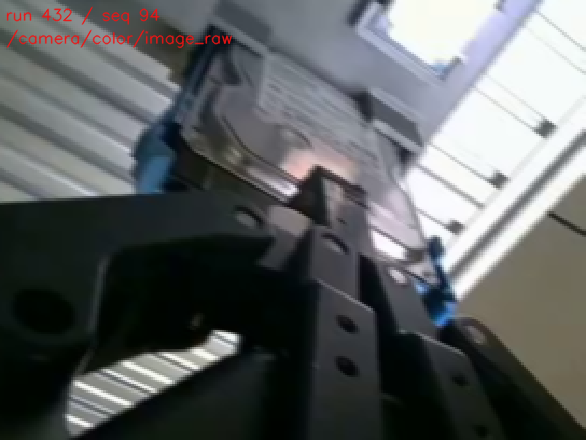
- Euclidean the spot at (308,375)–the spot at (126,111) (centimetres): 27.7
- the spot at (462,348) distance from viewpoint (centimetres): 11.2
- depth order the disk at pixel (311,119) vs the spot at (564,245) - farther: spot at (564,245)
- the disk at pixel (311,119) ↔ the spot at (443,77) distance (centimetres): 9.6
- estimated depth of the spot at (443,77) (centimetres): 29.7
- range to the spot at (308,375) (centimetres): 7.9
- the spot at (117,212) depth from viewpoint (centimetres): 9.6
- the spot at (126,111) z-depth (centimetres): 32.8
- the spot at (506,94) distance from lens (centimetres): 31.9
